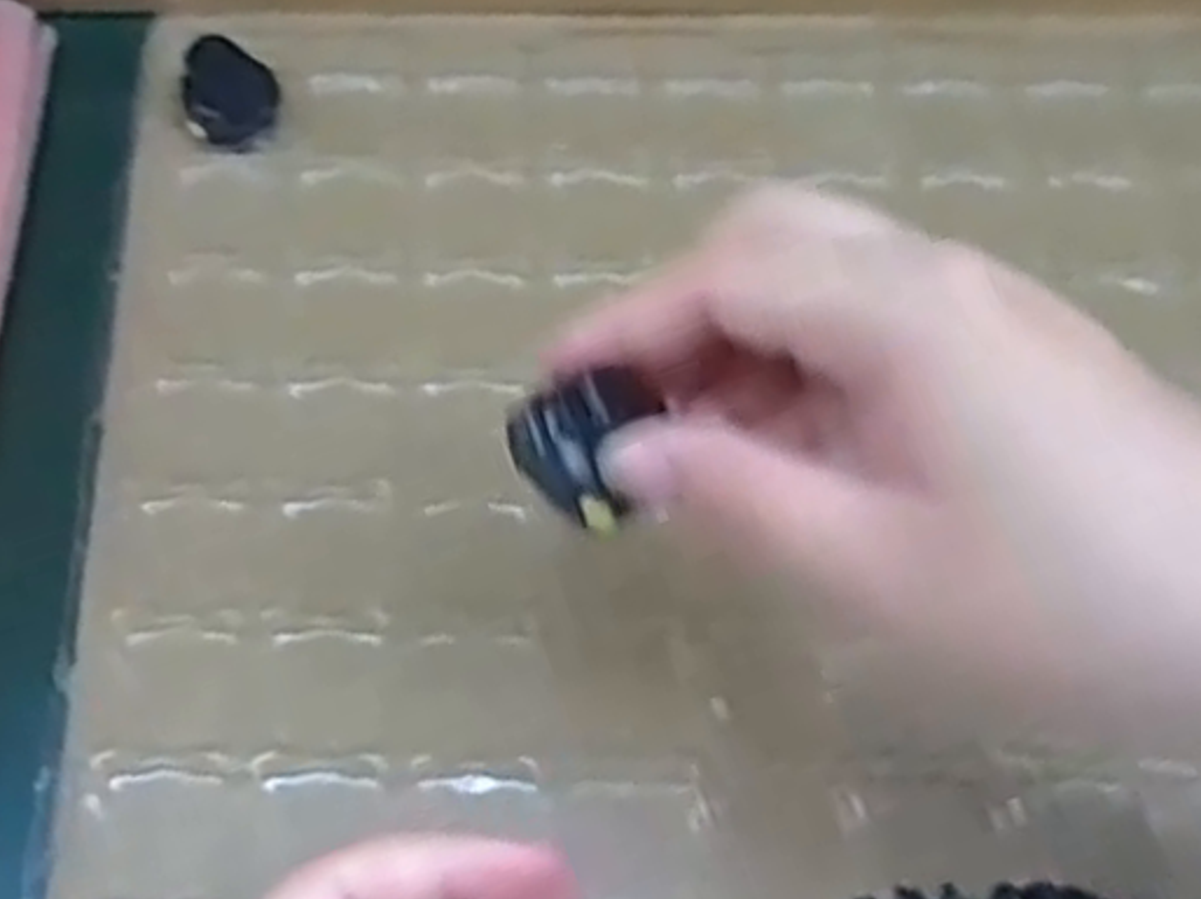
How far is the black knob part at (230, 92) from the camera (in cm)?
47.9
